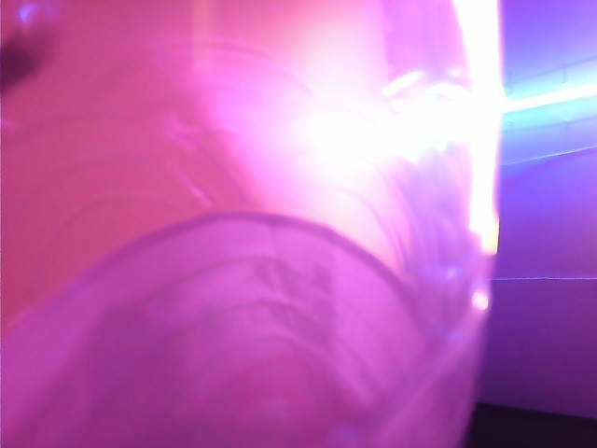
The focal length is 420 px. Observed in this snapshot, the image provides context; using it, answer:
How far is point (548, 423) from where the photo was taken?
1.310 meters

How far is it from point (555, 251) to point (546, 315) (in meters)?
0.223

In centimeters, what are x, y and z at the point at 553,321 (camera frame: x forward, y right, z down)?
(146.9, 86.0, 34.0)

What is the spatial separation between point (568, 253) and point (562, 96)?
524mm

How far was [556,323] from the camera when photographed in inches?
57.64

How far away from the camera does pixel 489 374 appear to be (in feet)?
5.116

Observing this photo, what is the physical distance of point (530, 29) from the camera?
142.6 cm

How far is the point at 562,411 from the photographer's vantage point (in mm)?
1443

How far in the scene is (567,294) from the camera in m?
1.448

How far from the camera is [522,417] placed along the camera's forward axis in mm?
1343

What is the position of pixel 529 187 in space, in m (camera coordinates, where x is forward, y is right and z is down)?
(1.489, 0.787, -0.124)

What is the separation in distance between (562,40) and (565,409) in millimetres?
1227

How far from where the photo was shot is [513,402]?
1.513 meters

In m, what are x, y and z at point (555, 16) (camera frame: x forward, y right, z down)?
(1.383, 0.821, -0.673)

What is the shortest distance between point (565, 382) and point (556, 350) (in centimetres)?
10.7

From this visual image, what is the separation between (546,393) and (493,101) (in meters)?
1.030

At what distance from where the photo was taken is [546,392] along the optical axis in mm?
1469

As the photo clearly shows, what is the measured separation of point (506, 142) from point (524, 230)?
1.039ft
